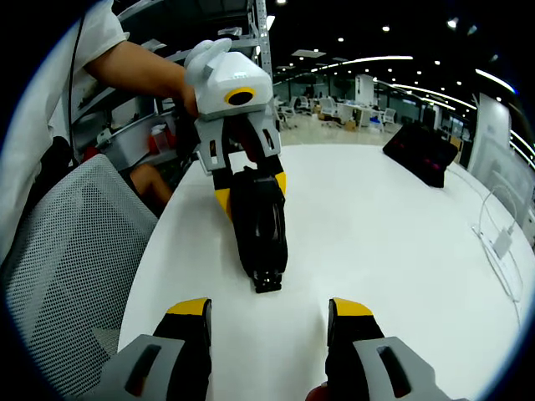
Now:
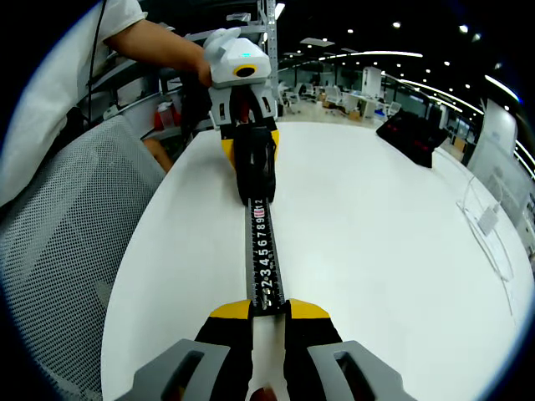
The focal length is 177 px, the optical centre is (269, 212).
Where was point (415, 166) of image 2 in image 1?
[426, 187]
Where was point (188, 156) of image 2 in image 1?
[181, 195]
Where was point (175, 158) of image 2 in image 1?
[171, 186]
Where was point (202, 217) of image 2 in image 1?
[202, 286]
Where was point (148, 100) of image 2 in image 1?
[142, 122]
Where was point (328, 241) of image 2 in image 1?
hidden
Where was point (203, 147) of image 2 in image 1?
[198, 184]
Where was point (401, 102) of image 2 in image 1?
[395, 107]
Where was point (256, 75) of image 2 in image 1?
[254, 102]
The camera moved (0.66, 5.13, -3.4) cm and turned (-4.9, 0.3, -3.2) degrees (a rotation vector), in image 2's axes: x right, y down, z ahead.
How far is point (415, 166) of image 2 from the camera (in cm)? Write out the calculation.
In image 1: (426, 187)
Lens distortion: too large to triangulate
Depth by eye ≈ 31.0 cm
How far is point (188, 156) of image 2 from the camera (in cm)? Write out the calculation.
In image 1: (181, 195)
Lens distortion: too large to triangulate
Depth by eye ≈ 33.9 cm
